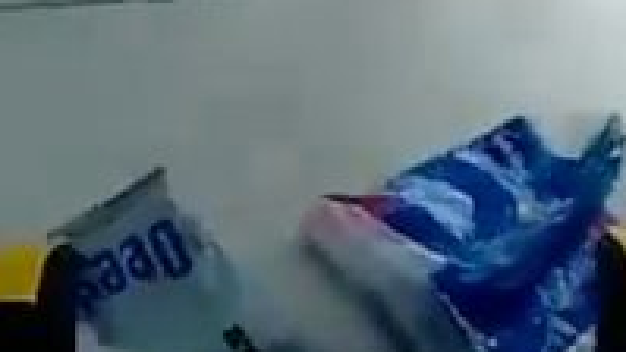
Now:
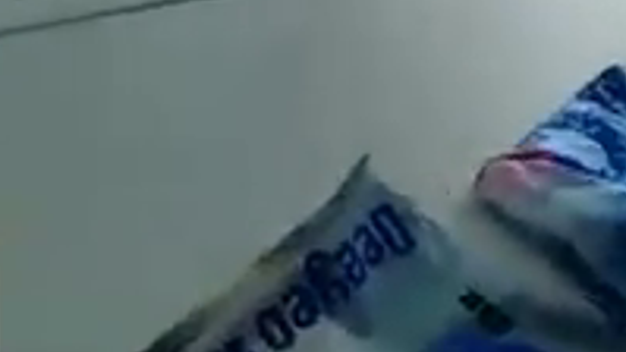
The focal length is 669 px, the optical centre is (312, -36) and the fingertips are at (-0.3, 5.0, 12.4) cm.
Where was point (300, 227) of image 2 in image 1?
[65, 225]
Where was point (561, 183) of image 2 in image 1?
[380, 237]
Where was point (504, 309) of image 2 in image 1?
out of view
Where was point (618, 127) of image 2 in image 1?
[506, 183]
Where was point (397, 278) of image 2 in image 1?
[164, 297]
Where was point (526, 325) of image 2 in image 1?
out of view
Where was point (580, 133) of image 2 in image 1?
[452, 185]
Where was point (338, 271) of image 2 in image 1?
[91, 276]
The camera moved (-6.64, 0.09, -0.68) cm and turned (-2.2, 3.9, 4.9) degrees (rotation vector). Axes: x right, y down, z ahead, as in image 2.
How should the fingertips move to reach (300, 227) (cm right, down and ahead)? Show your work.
Same point in image 1: (65, 225)
Lens distortion: too large to triangulate
Depth by eye ≈ 16.2 cm
Right of the camera ≈ -0.3 cm
Down from the camera ≈ 6.8 cm
From the fingertips = (right, down, depth) - fingertips = (-0.3, 6.8, 16.2) - (-0.3, 5.0, 12.4) = (0.0, 1.8, 3.8) cm
Is that point where the fingertips would close? no
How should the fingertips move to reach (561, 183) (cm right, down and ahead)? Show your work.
Same point in image 1: (380, 237)
Lens distortion: too large to triangulate
Depth by eye ≈ 19.9 cm
Right of the camera ≈ 8.1 cm
Down from the camera ≈ 7.2 cm
From the fingertips = (right, down, depth) - fingertips = (8.1, 7.2, 19.9) - (-0.3, 5.0, 12.4) = (8.4, 2.2, 7.5) cm
Is that point where the fingertips would close? no
